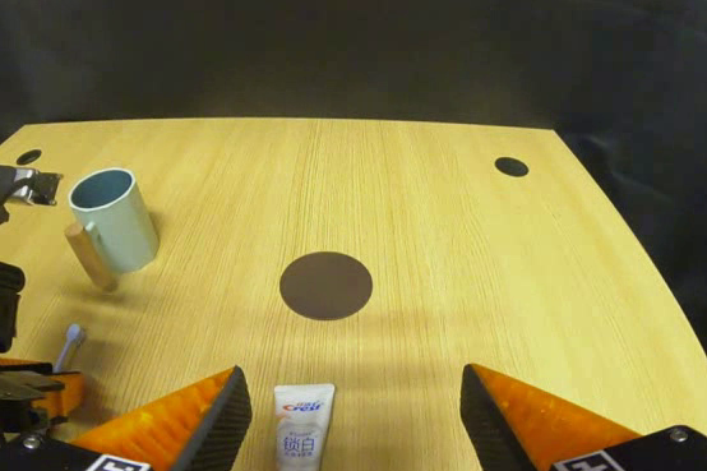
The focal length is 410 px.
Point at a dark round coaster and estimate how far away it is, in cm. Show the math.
Position in the image: (326, 286)
Endpoints: (280, 285), (372, 285)
Span in the image = 372 - 280 = 92 px
Physical span ≈ 8.5 cm
Distance from the camera = focal length × physical span / span in the image = 410 × 8.5 / 92 = 37.9 cm
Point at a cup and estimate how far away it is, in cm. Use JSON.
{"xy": [114, 216], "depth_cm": 33.8}
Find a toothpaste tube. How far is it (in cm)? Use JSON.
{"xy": [303, 457], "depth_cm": 21.4}
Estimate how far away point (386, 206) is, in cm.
47.2
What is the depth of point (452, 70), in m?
0.571
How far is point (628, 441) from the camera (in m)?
0.065
